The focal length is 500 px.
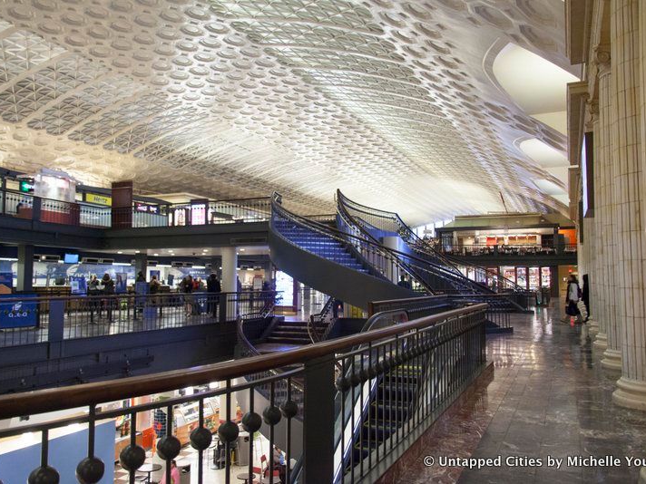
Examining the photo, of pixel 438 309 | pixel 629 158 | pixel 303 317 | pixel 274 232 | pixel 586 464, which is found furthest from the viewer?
pixel 303 317

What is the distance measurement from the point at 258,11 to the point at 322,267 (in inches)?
474

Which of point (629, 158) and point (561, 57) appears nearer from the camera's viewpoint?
point (629, 158)

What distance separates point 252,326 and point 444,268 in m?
6.96

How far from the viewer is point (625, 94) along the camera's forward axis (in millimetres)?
5240

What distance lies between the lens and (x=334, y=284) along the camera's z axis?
13.4 meters

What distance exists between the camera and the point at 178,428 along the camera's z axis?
533 inches

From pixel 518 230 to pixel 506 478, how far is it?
43.7m

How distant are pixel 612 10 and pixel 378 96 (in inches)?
830

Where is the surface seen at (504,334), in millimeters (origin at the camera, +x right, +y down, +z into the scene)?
(4392, 2245, 12008)

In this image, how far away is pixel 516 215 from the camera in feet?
138

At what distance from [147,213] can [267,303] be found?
323 inches

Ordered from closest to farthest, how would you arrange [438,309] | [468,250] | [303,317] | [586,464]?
[586,464], [438,309], [303,317], [468,250]

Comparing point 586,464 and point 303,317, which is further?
point 303,317

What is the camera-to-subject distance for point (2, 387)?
9715 mm

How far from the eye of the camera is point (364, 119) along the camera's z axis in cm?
3130

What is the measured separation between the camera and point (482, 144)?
86.6ft

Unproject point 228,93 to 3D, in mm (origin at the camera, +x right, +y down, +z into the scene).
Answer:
(-5362, -8392, 28099)

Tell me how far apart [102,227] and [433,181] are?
109 ft

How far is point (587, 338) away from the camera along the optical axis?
437 inches

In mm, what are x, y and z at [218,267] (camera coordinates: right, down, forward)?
(-7235, 1783, 34299)

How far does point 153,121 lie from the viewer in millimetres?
30699

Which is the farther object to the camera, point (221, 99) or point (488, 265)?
point (488, 265)
